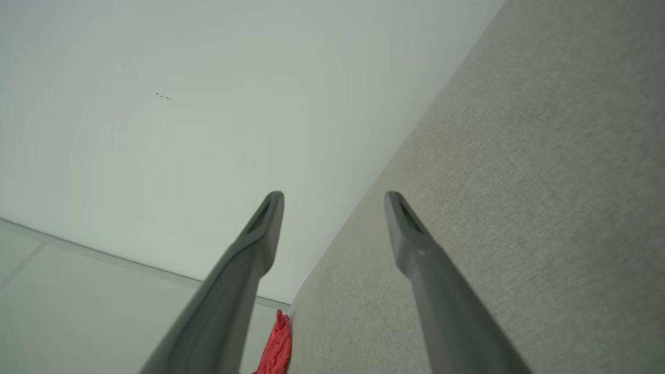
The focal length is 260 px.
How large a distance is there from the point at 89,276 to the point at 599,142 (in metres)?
1.413

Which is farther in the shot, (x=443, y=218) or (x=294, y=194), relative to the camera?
(x=294, y=194)

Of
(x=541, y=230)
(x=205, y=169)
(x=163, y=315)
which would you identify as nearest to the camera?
(x=541, y=230)

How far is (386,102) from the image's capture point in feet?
1.920

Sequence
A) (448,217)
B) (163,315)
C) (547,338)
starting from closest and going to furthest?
1. (547,338)
2. (448,217)
3. (163,315)

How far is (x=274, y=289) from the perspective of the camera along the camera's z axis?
3.506 feet

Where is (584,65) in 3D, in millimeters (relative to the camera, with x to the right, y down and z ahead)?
(187, -87, 177)

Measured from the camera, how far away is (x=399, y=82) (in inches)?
22.03

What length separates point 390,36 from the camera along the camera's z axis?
0.510m

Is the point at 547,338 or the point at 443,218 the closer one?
the point at 547,338

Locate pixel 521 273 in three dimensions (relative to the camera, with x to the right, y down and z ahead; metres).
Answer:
(0.128, 0.061, 0.166)

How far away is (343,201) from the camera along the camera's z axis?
2.501 ft

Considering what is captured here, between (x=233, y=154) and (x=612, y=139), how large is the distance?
2.324 feet

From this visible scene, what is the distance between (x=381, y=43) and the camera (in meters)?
0.519

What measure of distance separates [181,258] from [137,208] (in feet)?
0.876

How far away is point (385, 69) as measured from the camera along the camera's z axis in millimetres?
547

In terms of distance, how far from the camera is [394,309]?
0.270 meters

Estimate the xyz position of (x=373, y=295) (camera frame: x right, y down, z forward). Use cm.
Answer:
(5.4, 14.2, 31.8)

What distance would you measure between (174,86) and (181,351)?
705 millimetres

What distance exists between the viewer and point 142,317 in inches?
36.10

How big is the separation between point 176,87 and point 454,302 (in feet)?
2.377

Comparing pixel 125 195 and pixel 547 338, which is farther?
pixel 125 195

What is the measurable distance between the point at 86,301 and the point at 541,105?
4.460 feet
